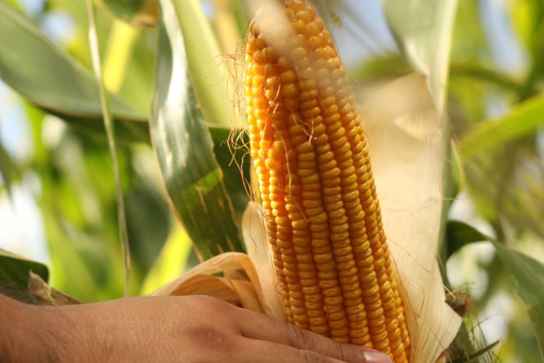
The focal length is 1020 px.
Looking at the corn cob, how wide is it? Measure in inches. 2.1
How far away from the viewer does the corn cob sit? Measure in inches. 18.5
